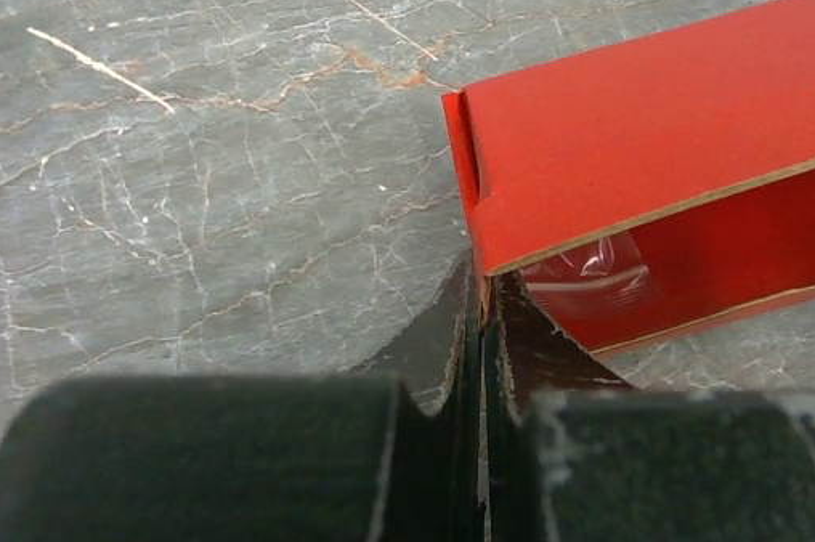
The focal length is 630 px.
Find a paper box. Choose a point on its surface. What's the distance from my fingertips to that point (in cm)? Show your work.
Where the fingertips would meet: pixel (484, 270), depth ≈ 14.9 cm
Paper box: pixel (790, 149), depth ≈ 10.6 cm
Ahead = object depth − fingertip depth = 10.6 − 14.9 = -4.3 cm
Right of the fingertips ≈ 5.2 cm
Down from the fingertips ≈ -2.6 cm
Total distance = √(ahead² + right² + down²) = √((-4.3)² + 5.2² + (-2.6)²) = 7.2 cm
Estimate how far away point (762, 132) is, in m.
0.114
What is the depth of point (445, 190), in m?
0.194
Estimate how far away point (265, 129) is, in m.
0.203
